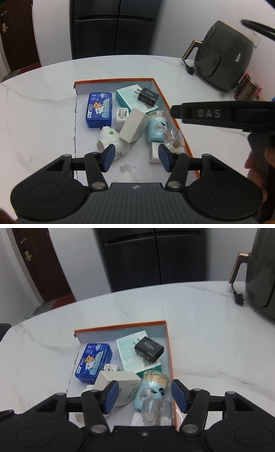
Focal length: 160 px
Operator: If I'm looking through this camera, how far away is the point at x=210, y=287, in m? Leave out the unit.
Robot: 0.493
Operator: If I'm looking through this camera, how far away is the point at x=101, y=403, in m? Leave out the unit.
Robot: 0.091
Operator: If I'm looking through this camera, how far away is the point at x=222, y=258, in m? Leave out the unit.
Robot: 0.918
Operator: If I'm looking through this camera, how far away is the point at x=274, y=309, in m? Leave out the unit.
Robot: 0.306
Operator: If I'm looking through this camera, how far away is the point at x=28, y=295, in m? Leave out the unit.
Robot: 1.962
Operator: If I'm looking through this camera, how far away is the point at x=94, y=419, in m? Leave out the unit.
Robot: 0.063
